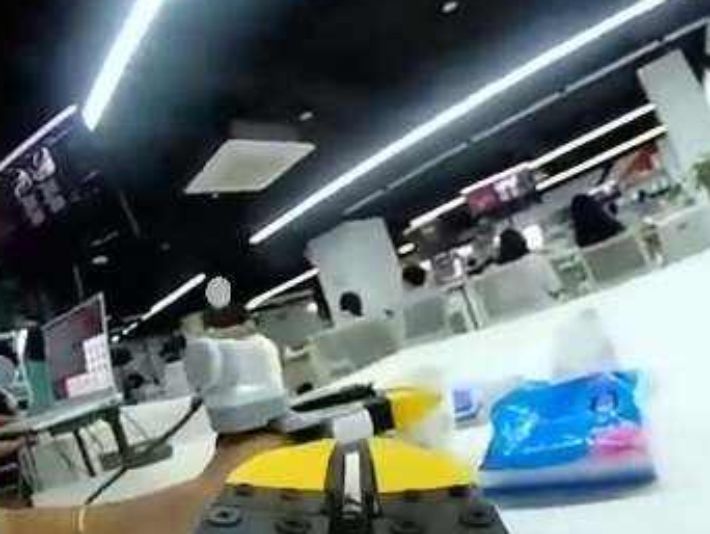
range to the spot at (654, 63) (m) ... 4.13
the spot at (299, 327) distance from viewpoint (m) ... 5.31
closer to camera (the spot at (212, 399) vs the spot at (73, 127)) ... spot at (212, 399)
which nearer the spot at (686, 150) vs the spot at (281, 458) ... spot at (281, 458)
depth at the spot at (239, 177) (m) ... 4.04
